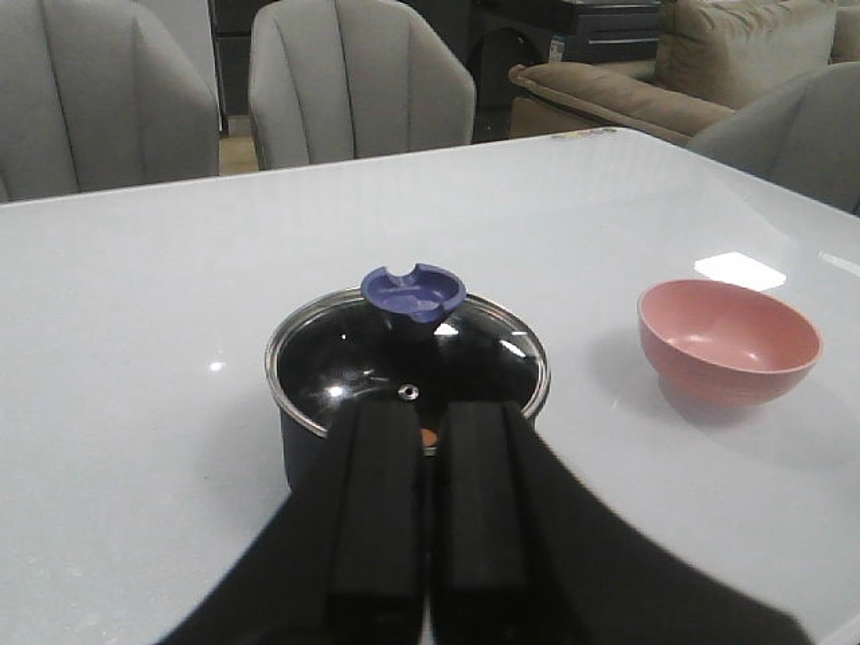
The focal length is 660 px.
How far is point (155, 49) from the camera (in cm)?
115.4
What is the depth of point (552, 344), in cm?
57.2
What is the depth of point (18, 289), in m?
0.61
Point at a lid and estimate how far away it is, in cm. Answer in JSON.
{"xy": [336, 352], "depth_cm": 42.3}
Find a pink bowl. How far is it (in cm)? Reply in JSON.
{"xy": [727, 343], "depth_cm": 55.7}
